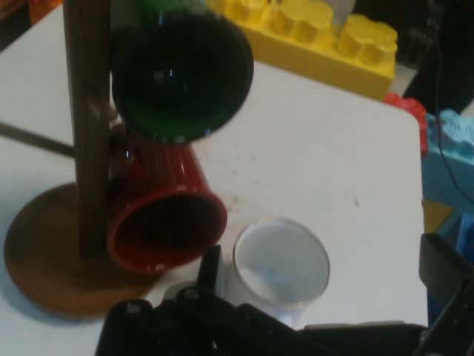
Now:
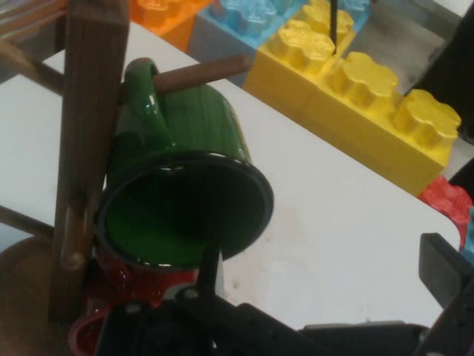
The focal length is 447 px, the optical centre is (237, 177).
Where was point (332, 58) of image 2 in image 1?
[268, 5]
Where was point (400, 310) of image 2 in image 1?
[380, 189]
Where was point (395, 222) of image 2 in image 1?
[360, 123]
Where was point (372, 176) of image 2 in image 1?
[330, 91]
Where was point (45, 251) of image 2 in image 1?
[59, 201]
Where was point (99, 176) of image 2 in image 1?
[105, 69]
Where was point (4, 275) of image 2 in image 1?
[29, 225]
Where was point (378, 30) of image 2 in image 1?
out of view
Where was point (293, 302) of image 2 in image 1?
[288, 201]
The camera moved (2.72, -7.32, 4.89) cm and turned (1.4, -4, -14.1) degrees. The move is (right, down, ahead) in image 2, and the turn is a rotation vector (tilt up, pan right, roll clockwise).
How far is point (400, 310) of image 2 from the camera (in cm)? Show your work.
Same point in image 1: (380, 189)
Lens distortion: small
Without the rotation = (380, 189) rotated by (-1.4, 4, 14.1) degrees = (406, 240)
Parallax in y = 240 - 310 = -70 px
Pixels from centre = 240 - 177 = 63 px
Depth = (focal length * move down - pixels from centre * move ahead) / parallax = (447 * (-7.32) - 63 * 4.89) / (-70) = (-3272.04 - 308.07) / (-70) = -3580.11 / (-70) = 51.1 cm
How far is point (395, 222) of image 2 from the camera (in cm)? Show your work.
Same point in image 1: (360, 123)
Lens distortion: small
Without the rotation = (360, 123) rotated by (-1.4, 4, 14.1) degrees = (402, 169)
Parallax in y = 169 - 222 = -53 px
Pixels from centre = 169 - 177 = -8 px
Depth = (focal length * move down - pixels from centre * move ahead) / parallax = (447 * (-7.32) - (-8) * 4.89) / (-53) = (-3272.04 - (-39.12)) / (-53) = -3232.92 / (-53) = 61.0 cm
